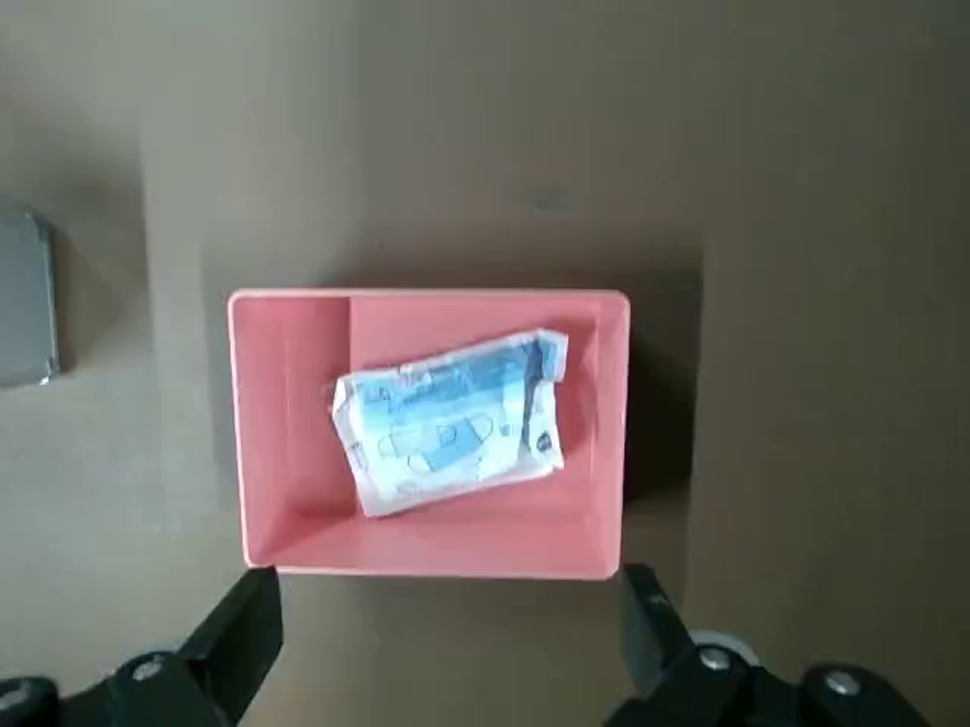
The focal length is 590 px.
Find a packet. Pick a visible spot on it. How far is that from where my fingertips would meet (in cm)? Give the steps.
Where the fingertips would meet: at (454, 571), depth ~ 15.6 cm
Packet: at (447, 423), depth ~ 55.5 cm
Forward = object depth - fingertip depth = 55.5 - 15.6 = 39.9 cm
Right of the fingertips ~ -2.8 cm
Down from the fingertips ~ -0.1 cm
Distance = sqrt(forward**2 + right**2 + down**2) = sqrt(39.9**2 + (-2.8)**2 + (-0.1)**2) = 40.0 cm
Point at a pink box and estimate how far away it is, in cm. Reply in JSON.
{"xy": [290, 456], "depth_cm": 58.2}
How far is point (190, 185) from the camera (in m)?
0.556
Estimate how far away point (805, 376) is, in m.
0.563
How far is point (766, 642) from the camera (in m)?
0.608
